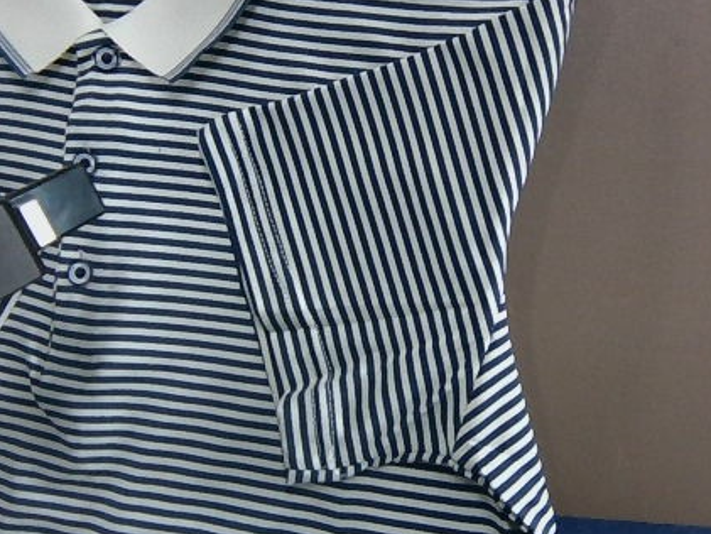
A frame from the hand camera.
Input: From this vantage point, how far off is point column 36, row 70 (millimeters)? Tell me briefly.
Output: Maybe 369mm.
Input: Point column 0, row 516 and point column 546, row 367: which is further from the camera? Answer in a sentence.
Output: Point column 0, row 516 lies farther out.
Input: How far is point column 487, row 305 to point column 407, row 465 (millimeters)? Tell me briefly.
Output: Around 76mm, point to point.
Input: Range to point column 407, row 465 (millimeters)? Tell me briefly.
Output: Around 332mm.
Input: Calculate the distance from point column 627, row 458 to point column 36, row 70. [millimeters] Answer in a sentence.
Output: My estimate is 312mm.
